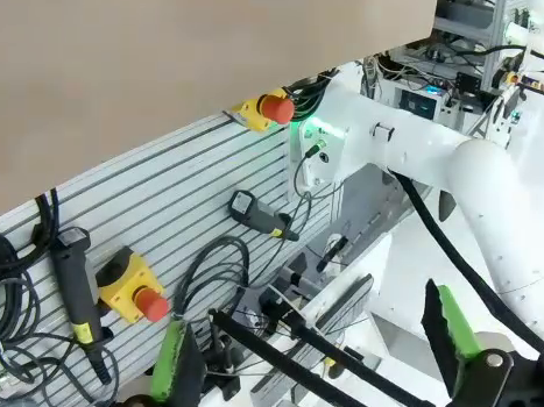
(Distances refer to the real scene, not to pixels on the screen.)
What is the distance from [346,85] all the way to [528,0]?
7.159 ft

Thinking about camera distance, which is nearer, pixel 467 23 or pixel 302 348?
pixel 302 348

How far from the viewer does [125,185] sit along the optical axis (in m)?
0.553

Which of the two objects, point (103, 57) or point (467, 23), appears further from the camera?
point (467, 23)

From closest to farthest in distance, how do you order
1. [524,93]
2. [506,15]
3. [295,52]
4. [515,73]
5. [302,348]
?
[295,52] < [302,348] < [506,15] < [515,73] < [524,93]

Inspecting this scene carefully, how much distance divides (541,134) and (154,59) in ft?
9.639

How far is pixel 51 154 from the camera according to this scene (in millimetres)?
310

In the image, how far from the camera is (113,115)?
1.121 feet

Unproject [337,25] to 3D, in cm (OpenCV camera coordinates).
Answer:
(8.6, -23.9, 52.6)

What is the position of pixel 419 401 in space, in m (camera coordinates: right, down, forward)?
(0.285, 0.390, 0.728)

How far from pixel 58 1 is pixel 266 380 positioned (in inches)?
33.79

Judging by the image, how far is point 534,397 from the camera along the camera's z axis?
0.086 metres

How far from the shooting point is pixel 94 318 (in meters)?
0.534

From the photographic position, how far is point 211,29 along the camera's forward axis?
38.0 centimetres

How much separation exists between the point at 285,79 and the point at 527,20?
2.551m

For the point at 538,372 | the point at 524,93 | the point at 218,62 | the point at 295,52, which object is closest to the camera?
the point at 538,372

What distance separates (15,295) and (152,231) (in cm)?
23.8

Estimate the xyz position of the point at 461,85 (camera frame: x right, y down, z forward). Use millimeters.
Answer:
(1128, -706, 2277)

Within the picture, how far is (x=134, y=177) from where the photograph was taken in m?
0.560

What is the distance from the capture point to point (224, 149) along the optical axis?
0.672m

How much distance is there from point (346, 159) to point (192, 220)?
1.006 feet

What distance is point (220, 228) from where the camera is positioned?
2.446 ft

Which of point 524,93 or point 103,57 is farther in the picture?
point 524,93
